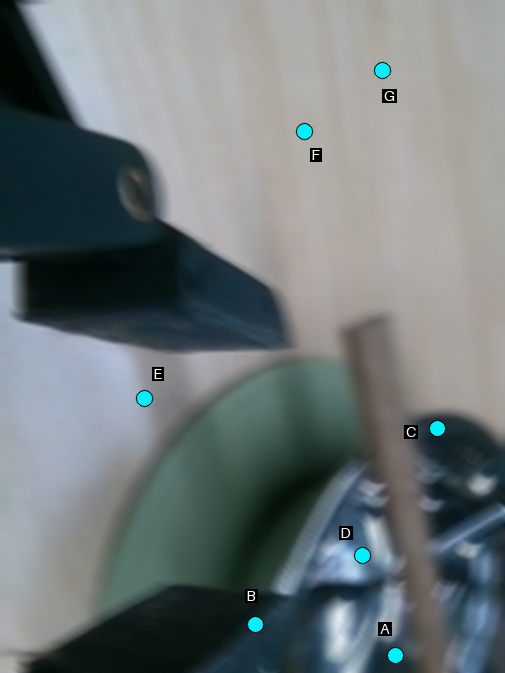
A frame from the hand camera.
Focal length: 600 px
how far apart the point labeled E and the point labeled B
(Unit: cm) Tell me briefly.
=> Just about 9 cm.
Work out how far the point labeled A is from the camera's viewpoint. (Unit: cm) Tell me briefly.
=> Roughly 20 cm.
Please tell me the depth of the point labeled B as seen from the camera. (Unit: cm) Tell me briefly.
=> 9 cm, roughly.
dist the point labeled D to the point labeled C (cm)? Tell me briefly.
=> ~6 cm
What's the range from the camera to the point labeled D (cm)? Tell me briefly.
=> 19 cm, roughly.
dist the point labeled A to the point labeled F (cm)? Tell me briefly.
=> Around 18 cm, point to point.
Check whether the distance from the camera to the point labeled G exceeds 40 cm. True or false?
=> false
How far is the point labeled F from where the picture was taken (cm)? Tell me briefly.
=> 20 cm, roughly.
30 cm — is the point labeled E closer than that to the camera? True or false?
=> true
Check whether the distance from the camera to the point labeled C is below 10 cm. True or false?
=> false
